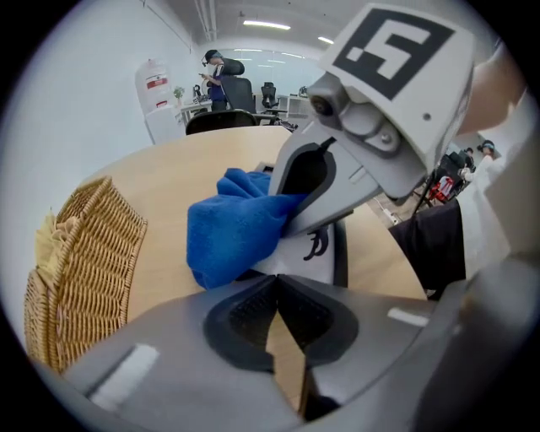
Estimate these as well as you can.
**Which is at less depth: the spot at pixel (x=222, y=238) or the spot at pixel (x=221, y=134)?**
the spot at pixel (x=222, y=238)

**Give the depth of the spot at pixel (x=225, y=230) relative to the camera.**
It's about 0.106 m away.

**Roughly how far is the spot at pixel (x=222, y=238) from the spot at pixel (x=225, y=230) in the actual scene?**
The distance is about 0.007 m.

**Tell me how far into the scene the spot at pixel (x=234, y=148) sits, measured from the camera.**
It's roughly 0.294 m from the lens.

**Report the depth value at the spot at pixel (x=338, y=274).**
It's roughly 0.119 m from the lens.

**depth from camera for the spot at pixel (x=285, y=149)**
It's 0.128 m away.

**How far off is the spot at pixel (x=360, y=191) from whoever took this picture?**
0.090 m, roughly.

